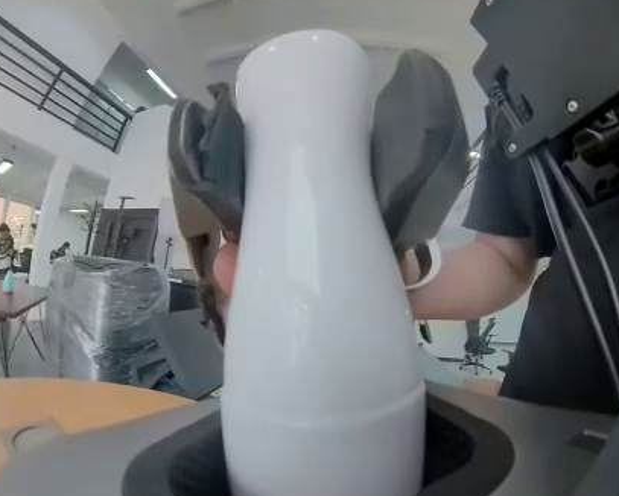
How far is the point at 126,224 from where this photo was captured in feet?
10.243

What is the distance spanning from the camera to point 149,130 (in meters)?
4.158

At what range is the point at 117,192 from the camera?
4002 mm

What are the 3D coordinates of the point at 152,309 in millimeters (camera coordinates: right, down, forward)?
(-1128, 422, 1432)

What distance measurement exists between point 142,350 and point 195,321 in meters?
0.609

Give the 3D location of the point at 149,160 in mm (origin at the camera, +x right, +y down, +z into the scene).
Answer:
(-3169, -1788, 3971)

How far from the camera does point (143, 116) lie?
4311mm

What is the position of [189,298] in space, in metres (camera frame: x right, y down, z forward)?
(-1.221, 0.499, 2.139)

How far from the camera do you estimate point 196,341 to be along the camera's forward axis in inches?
41.98

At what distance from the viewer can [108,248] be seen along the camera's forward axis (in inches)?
119.55

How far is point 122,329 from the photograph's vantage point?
119.1 cm

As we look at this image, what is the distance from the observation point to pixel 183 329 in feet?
3.444

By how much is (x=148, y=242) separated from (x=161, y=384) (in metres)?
2.821

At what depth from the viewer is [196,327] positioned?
1.142 m
